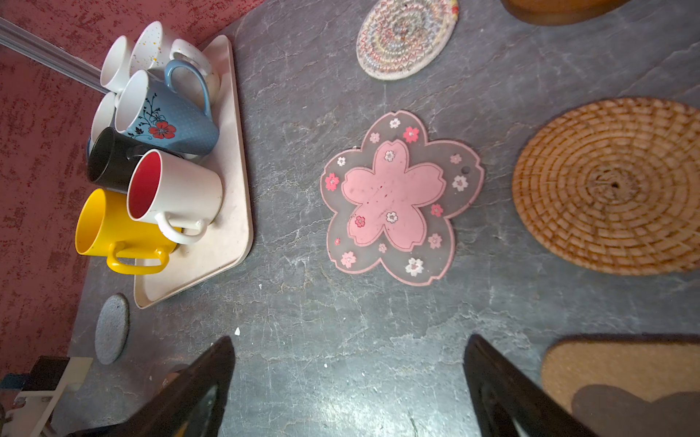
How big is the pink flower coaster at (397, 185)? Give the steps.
Physical size: about 13.6 cm
Opposite edges: (365, 271), (423, 126)
Size in pixels = sqrt((423 - 365)^2 + (271 - 126)^2) = 156 px
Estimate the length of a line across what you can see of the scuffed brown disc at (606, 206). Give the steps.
Physical size: about 10.6 cm
Opposite edges: (606, 100), (606, 272)
Size in pixels = 272 - 100 = 172 px
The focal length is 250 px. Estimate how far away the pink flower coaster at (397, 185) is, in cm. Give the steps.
Depth = focal length * physical size / size in pixels = 250 * 13.6 / 156 = 21.8 cm
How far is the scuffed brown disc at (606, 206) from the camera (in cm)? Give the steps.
Depth = focal length * physical size / size in pixels = 250 * 10.6 / 172 = 15.4 cm
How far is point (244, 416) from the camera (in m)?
0.263
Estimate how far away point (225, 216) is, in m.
0.338
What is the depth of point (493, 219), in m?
0.187
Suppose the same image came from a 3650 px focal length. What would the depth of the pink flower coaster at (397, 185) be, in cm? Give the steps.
Depth = focal length * physical size / size in pixels = 3650 * 13.6 / 156 = 318.2 cm
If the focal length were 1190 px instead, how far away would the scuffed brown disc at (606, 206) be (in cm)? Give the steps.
Depth = focal length * physical size / size in pixels = 1190 * 10.6 / 172 = 73.3 cm
